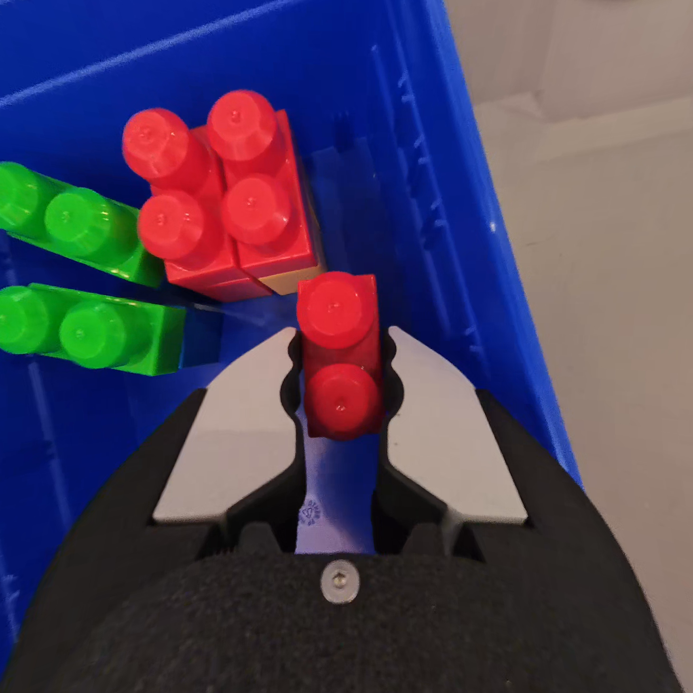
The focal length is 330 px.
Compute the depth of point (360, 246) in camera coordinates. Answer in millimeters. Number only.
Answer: 195
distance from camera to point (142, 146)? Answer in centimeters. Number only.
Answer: 12
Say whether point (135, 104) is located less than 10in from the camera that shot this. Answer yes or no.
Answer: yes
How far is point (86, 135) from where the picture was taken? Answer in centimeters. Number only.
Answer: 15
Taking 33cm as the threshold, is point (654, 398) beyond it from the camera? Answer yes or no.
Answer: no
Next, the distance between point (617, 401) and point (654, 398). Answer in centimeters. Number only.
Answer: 2
